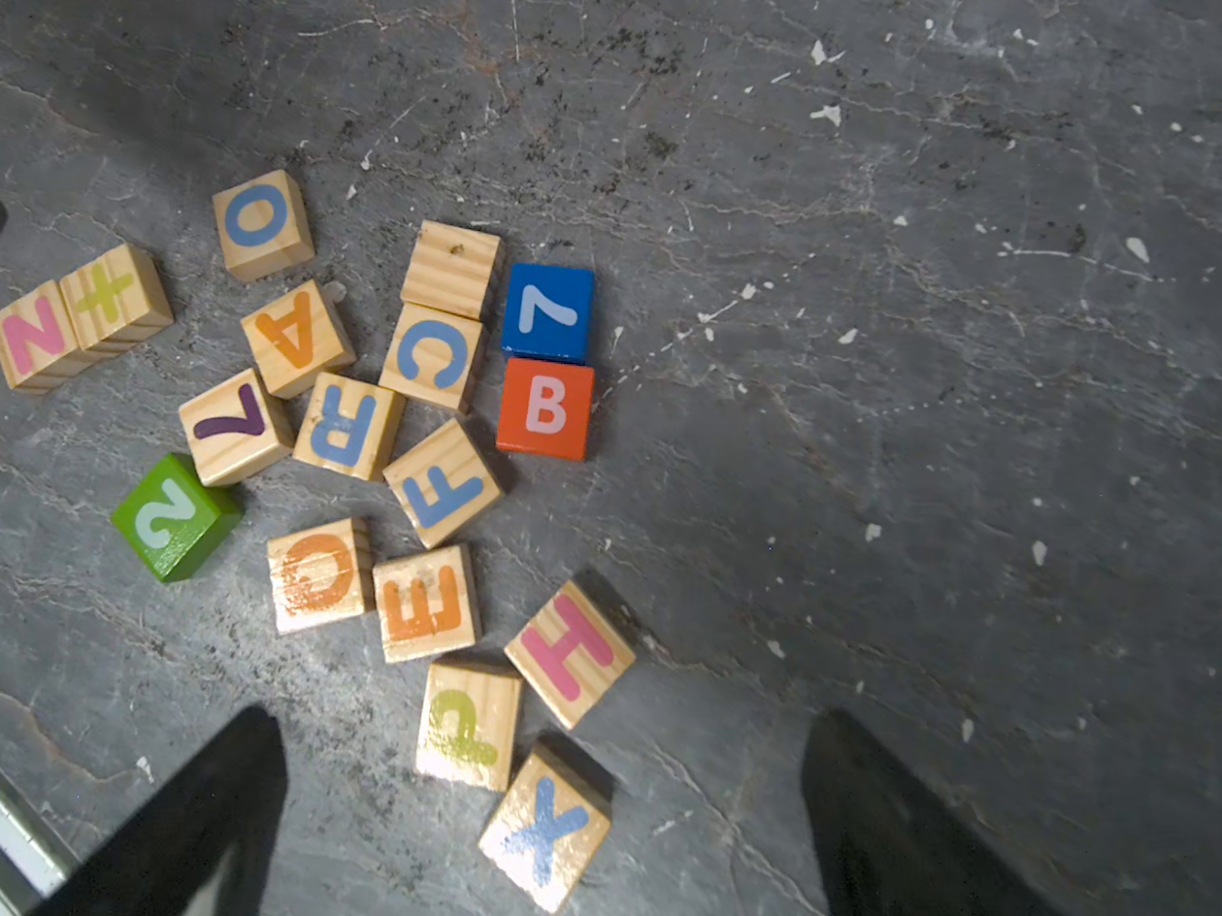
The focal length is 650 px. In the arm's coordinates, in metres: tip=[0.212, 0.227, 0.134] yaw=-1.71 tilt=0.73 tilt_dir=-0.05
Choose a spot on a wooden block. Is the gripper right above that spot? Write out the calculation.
Wooden block: pixel (442, 479)
Spot straight below the gripper: (587, 639)
Gap right in the image ≈ -0.048 m
Gap up in the image ≈ 0.046 m
Image right, in the arm's axes = (cos(yaw), sin(yaw)) = (cos(-1.71), sin(-1.71)) = (-0.139, -0.990)
Image up, in the arm's axes = (-sin(yaw), cos(yaw)) = (0.990, -0.139)
Move = gap right × image right + gap up × image up = -0.048 × (-0.139, -0.990) + 0.046 × (0.990, -0.139) = (0.052, 0.041) m
Goal = tip + move = (0.212, 0.227) + (0.052, 0.041) = (0.264, 0.268) m
Distance to move = √(0.052² + 0.041²) = 0.066 m
Lined up (within 0.02 m)? 0.066 ≥ 0.02, so no
